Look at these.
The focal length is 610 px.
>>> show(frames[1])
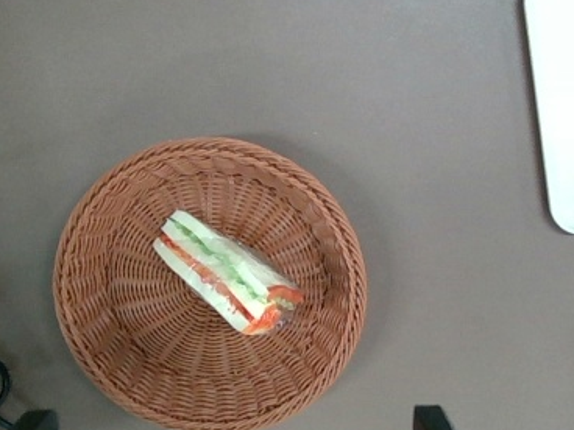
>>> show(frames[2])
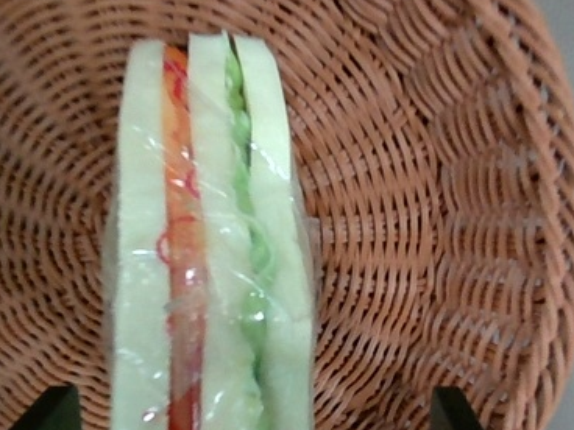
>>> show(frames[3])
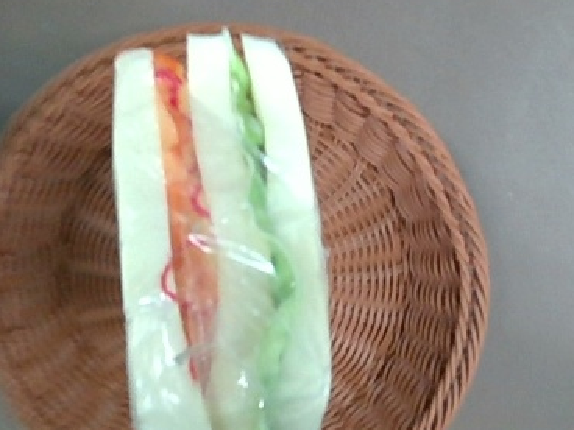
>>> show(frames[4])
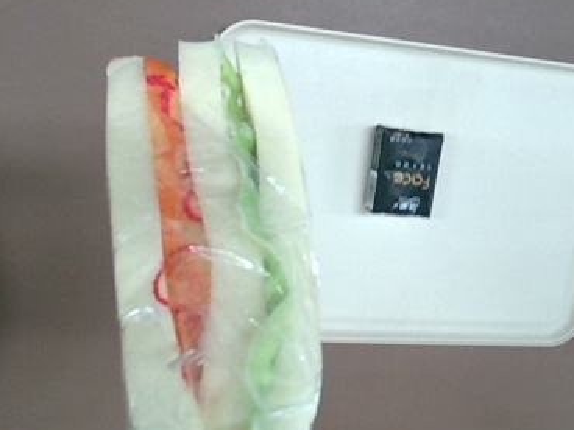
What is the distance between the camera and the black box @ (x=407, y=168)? About 49.1 centimetres from the camera.
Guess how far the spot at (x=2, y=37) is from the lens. Looks like 45.5 centimetres.
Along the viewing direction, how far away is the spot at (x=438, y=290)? Close to 55.4 centimetres.
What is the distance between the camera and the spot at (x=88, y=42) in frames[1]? That's 58.1 centimetres.
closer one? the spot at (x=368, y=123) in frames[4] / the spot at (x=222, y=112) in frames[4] It's the spot at (x=222, y=112) in frames[4].
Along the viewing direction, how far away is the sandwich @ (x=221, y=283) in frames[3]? Depth: 11.5 centimetres.
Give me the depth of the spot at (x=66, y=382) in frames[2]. I'd say 25.7 centimetres.
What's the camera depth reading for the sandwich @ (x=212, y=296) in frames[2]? Looks like 15.4 centimetres.
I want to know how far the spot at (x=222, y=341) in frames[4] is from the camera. I'd say 11.2 centimetres.
